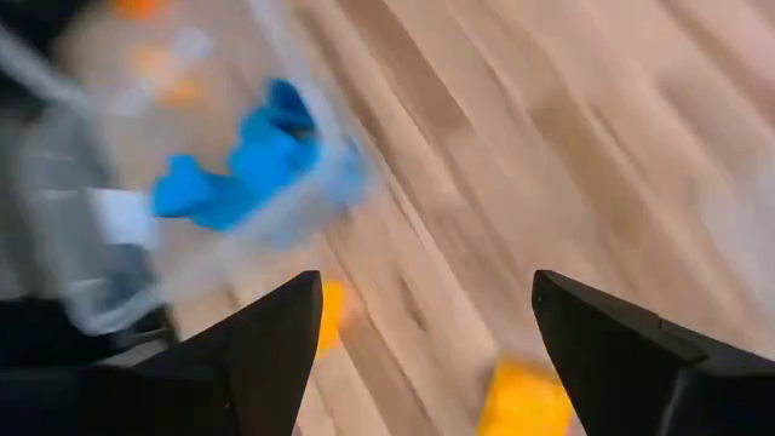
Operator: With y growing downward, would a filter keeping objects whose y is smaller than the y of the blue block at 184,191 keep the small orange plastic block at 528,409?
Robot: no
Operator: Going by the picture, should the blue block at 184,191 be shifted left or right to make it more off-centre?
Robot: left
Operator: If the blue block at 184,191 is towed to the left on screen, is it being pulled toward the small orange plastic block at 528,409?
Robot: no
